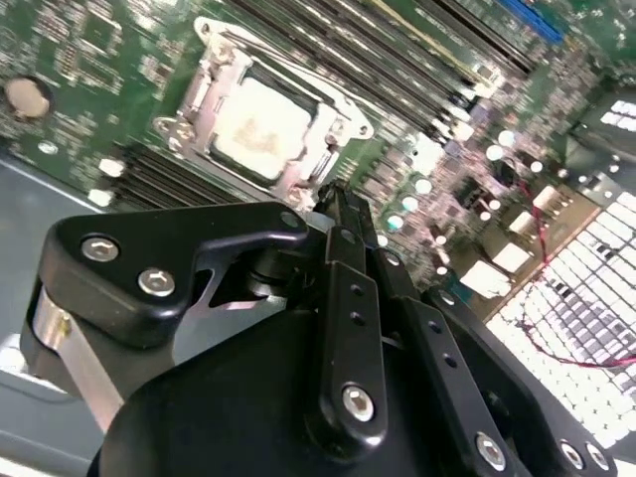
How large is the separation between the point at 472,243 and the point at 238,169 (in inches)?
5.81

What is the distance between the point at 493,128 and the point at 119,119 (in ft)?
0.672

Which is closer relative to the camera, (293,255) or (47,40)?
(293,255)

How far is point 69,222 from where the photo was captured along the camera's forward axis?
0.074m

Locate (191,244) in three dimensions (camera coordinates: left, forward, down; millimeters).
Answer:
(27, 86, 2)

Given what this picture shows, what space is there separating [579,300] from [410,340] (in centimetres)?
13.5

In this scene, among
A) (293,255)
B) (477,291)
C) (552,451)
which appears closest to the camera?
(552,451)

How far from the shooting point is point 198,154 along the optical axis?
22.1cm

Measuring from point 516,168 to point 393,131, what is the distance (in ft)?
0.244

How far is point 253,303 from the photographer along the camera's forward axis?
113mm

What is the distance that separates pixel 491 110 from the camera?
208 mm

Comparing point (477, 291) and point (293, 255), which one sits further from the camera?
point (477, 291)

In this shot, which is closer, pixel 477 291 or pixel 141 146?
pixel 141 146

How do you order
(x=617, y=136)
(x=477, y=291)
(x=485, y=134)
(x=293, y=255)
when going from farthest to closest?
1. (x=477, y=291)
2. (x=485, y=134)
3. (x=617, y=136)
4. (x=293, y=255)

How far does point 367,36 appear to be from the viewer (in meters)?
0.191

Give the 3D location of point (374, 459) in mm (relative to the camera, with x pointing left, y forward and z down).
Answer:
(-9, 64, 37)

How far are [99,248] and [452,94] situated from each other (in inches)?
7.35

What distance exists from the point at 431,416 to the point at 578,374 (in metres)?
0.130

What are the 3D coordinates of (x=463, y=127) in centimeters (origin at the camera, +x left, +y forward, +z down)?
(-7.3, 19.5, -5.3)

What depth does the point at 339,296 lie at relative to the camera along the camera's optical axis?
89 mm

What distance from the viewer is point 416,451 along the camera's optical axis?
0.069 meters

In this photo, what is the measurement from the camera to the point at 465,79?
199 millimetres

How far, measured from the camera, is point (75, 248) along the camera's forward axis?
0.070 metres
